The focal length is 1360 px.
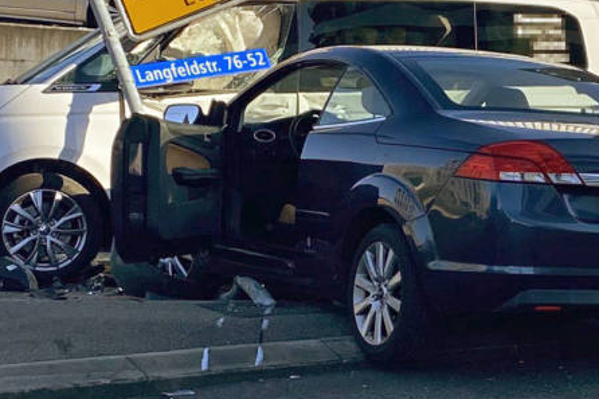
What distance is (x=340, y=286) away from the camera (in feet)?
21.2

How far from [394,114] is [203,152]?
1.32 meters

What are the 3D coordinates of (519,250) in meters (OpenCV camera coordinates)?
(0.88, 0.20, 5.44)

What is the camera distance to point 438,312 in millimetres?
5756

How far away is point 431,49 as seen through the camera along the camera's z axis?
272 inches

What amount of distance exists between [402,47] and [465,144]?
137cm

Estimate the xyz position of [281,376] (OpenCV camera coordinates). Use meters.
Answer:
(-0.08, 0.78, 6.00)

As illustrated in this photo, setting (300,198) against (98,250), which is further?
(98,250)

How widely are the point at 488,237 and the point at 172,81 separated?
3.47 metres

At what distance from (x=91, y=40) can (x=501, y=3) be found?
286 cm

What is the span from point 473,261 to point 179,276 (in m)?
2.75

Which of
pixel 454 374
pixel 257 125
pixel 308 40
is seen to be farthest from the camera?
pixel 308 40

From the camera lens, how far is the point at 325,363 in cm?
612

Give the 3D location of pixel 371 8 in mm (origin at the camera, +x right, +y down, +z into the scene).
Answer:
(488, -1295, 9179)

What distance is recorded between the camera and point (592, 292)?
553cm

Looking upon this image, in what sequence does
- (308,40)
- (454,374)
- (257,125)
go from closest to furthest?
(454,374), (257,125), (308,40)

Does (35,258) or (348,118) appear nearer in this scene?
(348,118)

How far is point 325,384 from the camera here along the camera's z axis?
5863mm

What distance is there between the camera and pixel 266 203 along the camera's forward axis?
7054 mm

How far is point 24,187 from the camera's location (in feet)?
26.8

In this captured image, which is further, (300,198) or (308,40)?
(308,40)

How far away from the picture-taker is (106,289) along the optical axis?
8.27 meters

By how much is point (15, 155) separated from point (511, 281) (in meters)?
3.74
